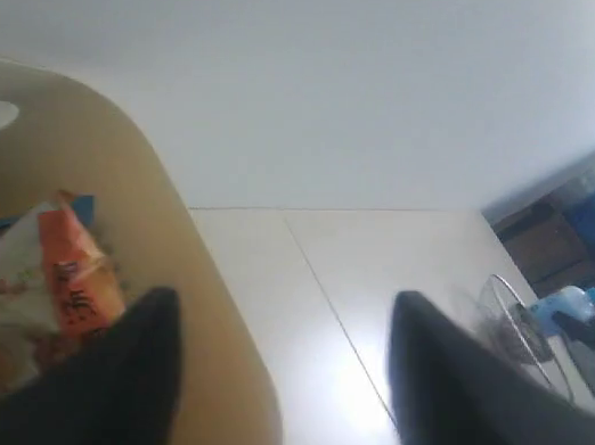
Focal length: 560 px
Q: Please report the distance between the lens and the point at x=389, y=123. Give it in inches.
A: 22.9 inches
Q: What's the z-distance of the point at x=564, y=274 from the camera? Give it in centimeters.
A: 244.1 centimeters
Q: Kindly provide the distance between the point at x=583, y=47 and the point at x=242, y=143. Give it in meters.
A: 0.433 meters
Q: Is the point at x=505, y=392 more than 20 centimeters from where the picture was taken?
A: nope
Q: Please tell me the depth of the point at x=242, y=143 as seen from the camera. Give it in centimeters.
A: 46.9 centimeters
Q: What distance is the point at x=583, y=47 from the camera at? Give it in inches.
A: 25.2 inches
